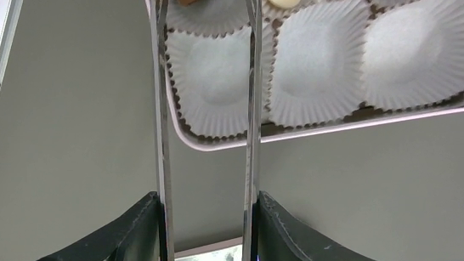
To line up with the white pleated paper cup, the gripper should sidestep right.
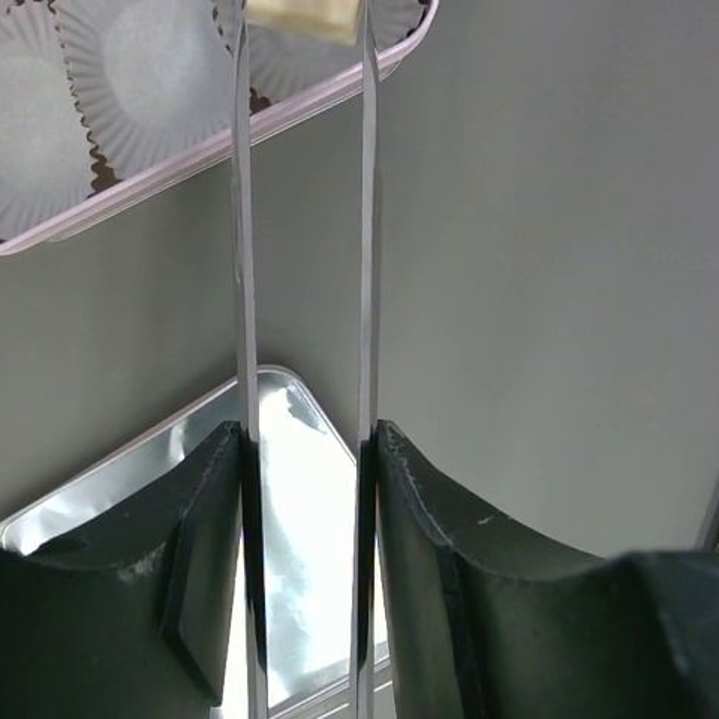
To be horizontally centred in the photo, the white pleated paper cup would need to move right.
